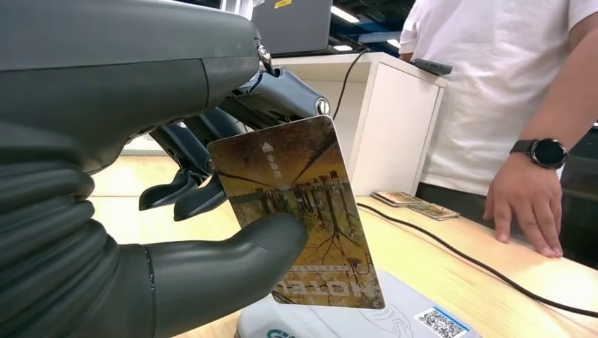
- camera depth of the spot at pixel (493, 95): 0.550 m
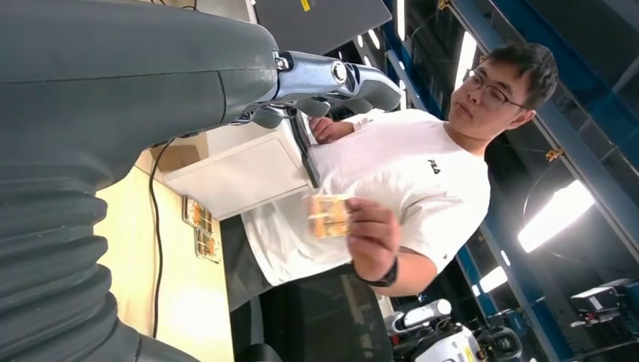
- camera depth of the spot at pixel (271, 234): 0.760 m
